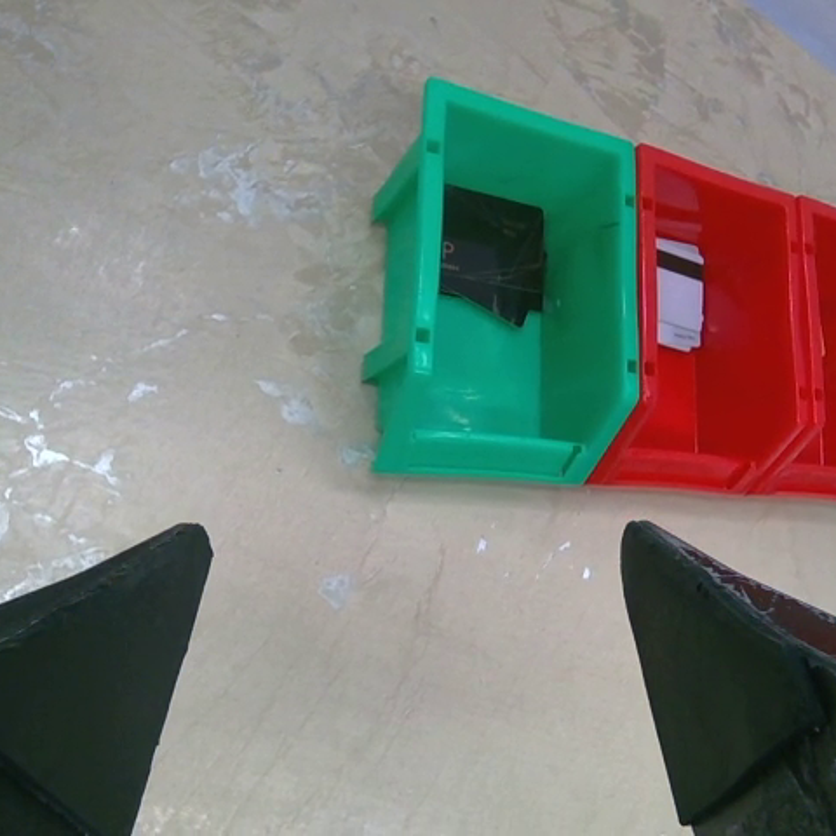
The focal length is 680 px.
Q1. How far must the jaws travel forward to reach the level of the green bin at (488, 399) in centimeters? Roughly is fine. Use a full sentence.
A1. Along the tool axis, the green bin at (488, 399) sits beyond the tool tip by 19 cm.

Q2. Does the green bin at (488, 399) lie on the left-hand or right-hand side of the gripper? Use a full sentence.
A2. With the gripper as reference, the green bin at (488, 399) sits to the right.

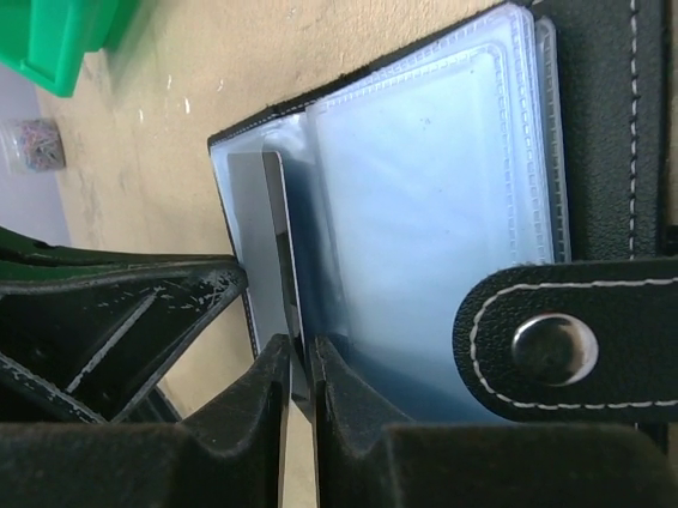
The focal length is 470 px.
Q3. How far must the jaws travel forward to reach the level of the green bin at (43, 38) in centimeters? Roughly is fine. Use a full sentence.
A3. Along the tool axis, the green bin at (43, 38) sits beyond the tool tip by 18 cm.

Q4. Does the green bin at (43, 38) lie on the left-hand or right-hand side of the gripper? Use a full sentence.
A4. With the gripper as reference, the green bin at (43, 38) sits to the left.

